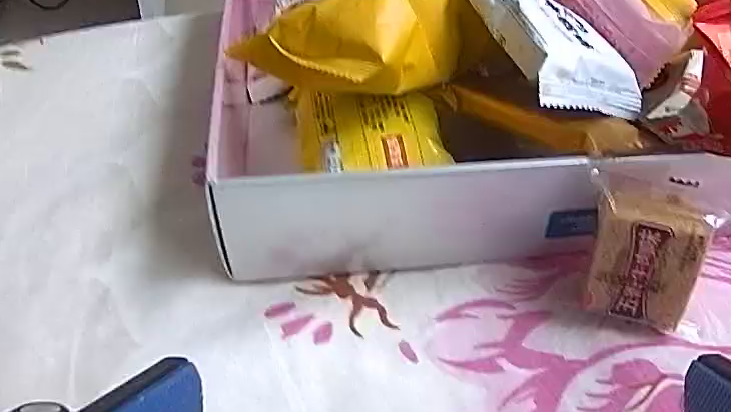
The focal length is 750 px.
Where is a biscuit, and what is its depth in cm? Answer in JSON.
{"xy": [645, 258], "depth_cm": 22.4}
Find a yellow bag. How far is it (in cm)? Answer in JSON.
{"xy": [370, 35], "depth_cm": 23.2}
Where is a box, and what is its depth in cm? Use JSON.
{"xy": [410, 211], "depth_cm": 23.3}
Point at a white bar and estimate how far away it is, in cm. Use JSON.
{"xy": [550, 35], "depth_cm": 24.5}
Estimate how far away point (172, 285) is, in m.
0.244
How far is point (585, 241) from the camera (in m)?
0.256
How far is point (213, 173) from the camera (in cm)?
21.9
